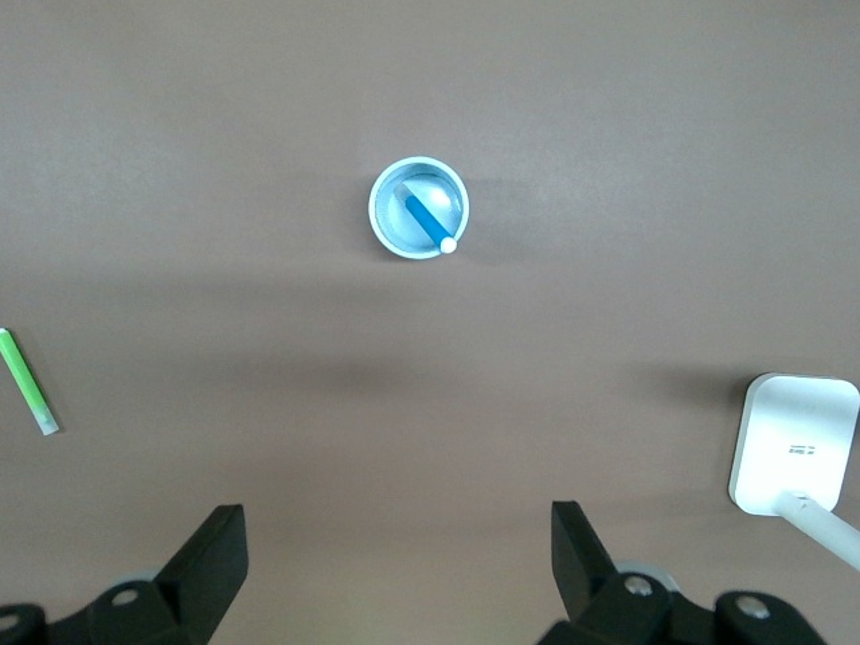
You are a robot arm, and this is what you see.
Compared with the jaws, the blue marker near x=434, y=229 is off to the right.
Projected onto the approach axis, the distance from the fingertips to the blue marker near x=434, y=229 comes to 0.318m.
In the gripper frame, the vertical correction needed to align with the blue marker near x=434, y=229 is 0.109m up.
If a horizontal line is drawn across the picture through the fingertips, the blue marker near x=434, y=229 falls above it.
